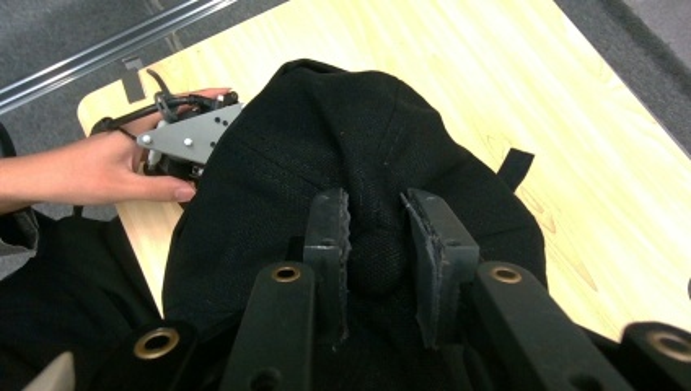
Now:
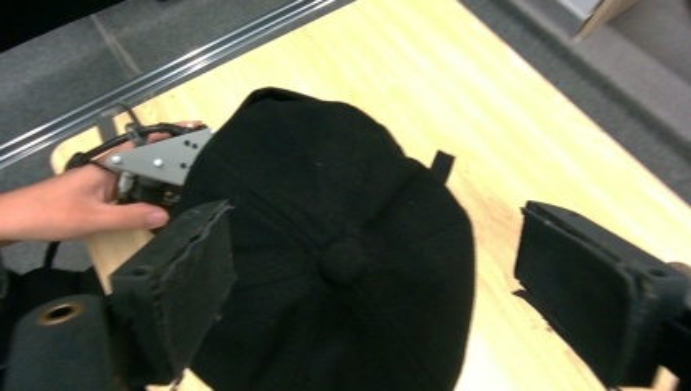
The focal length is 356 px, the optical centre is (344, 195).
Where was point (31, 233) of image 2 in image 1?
[62, 198]
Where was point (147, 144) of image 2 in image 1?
[176, 118]
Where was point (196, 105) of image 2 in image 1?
[223, 63]
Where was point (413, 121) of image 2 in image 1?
[450, 96]
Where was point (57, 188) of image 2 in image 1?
[86, 154]
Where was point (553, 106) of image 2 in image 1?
[605, 90]
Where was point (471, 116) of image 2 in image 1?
[514, 95]
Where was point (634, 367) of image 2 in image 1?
on the gripper
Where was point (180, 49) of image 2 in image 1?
out of view
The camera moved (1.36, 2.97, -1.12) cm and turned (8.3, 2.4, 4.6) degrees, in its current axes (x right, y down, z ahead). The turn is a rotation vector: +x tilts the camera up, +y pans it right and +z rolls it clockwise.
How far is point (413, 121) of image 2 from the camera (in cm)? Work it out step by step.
In image 1: (450, 96)
Lens distortion: small
Without the rotation = (450, 96) rotated by (-8.3, -2.4, -4.6) degrees = (425, 143)
Disparity in y = 143 - 121 = 22 px
Pixels from centre = 143 - 195 = -52 px
Depth = (focal length * move down - pixels from centre * move ahead) / disparity = (356 * 2.97 - (-52) * (-1.12)) / 22 = (1057.32 - 58.24) / 22 = 999.08 / 22 = 45.4 cm
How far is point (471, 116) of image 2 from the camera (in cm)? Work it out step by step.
In image 1: (514, 95)
Lens distortion: small
Without the rotation = (514, 95) rotated by (-8.3, -2.4, -4.6) degrees = (485, 138)
Disparity in y = 138 - 116 = 22 px
Pixels from centre = 138 - 195 = -57 px
Depth = (focal length * move down - pixels from centre * move ahead) / disparity = (356 * 2.97 - (-57) * (-1.12)) / 22 = (1057.32 - 63.84) / 22 = 993.48 / 22 = 45.2 cm
